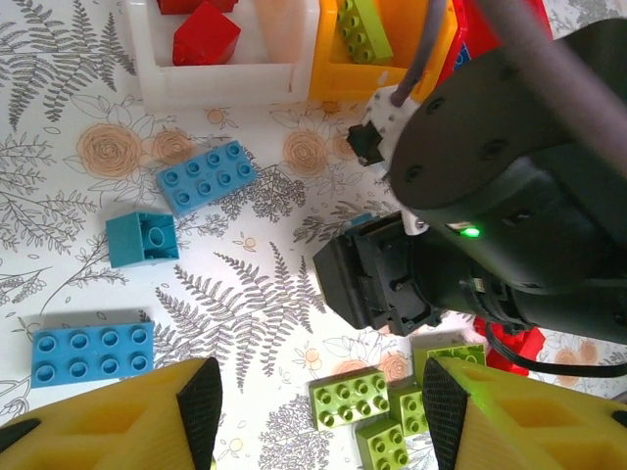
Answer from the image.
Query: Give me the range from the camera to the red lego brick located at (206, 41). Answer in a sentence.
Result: The distance between the camera and the red lego brick located at (206, 41) comes out to 26.9 cm.
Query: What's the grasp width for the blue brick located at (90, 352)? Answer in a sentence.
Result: From the image, the width of the blue brick located at (90, 352) is estimated at 3.1 cm.
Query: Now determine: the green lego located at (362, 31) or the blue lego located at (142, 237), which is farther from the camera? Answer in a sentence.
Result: Of the green lego located at (362, 31) and the blue lego located at (142, 237), the one with the larger depth is the green lego.
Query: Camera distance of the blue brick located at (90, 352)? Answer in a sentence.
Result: From the viewpoint of this photo, the blue brick located at (90, 352) is 22.4 cm away.
